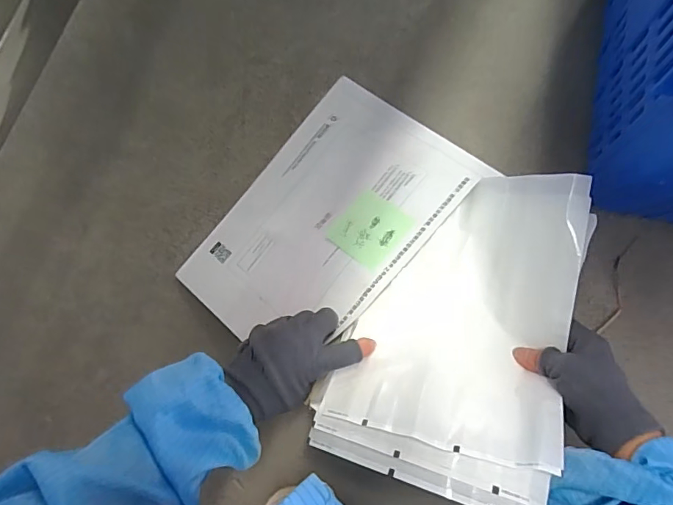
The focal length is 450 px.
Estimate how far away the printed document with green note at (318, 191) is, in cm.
52.3
